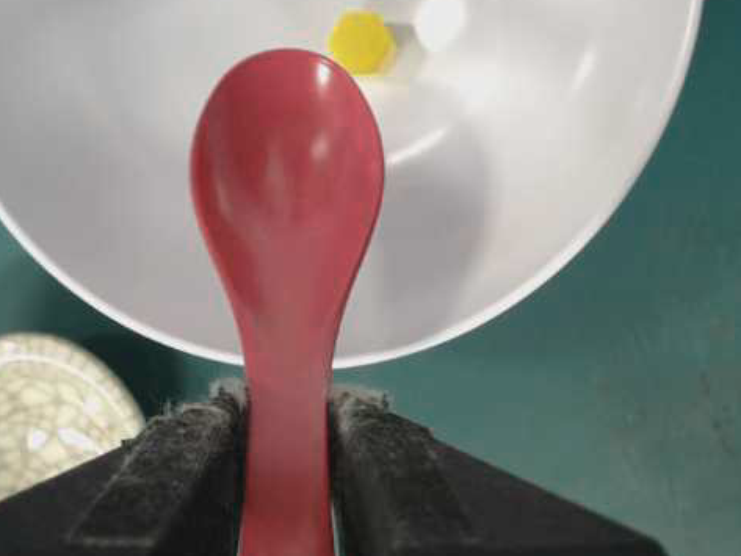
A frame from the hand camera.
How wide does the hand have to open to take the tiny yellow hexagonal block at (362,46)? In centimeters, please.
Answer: 1.4 cm or so.
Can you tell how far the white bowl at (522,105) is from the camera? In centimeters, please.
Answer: Around 21.6 cm.
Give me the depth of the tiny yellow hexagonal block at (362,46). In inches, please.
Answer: 8.6 in or so.
